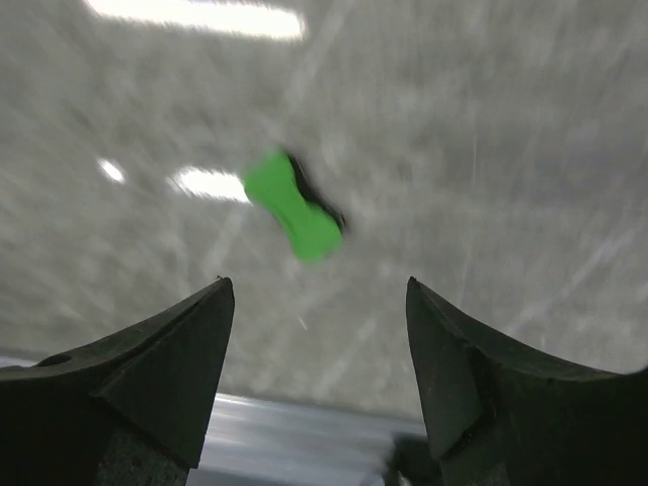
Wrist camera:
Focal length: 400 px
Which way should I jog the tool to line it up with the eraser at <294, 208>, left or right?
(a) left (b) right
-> (a) left
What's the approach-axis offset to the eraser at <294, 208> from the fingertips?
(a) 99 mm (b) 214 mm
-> (a) 99 mm
